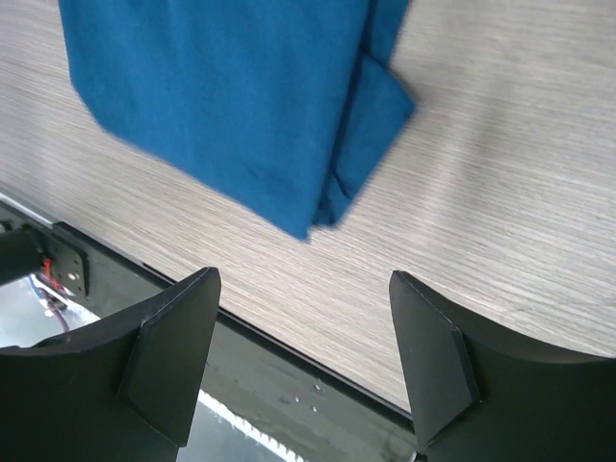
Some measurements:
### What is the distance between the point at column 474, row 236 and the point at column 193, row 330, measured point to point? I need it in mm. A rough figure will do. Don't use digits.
One hundred seventy-two millimetres

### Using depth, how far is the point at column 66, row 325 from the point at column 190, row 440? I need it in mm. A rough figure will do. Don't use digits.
Two hundred twenty-five millimetres

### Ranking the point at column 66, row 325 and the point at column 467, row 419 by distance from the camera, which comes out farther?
The point at column 66, row 325

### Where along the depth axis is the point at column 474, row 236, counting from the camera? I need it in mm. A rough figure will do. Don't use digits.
Two hundred twenty-two millimetres

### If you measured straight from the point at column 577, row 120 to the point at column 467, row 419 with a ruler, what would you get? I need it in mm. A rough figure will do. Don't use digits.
One hundred sixty-nine millimetres

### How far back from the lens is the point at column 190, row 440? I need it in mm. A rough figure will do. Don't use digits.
Four hundred seventy-eight millimetres

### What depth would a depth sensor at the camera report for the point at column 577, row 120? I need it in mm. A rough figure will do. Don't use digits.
One hundred eighty millimetres

